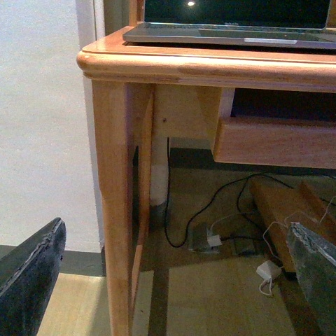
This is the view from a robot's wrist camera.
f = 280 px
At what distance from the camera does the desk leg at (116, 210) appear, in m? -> 0.379
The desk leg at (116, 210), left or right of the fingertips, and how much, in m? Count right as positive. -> -0.055
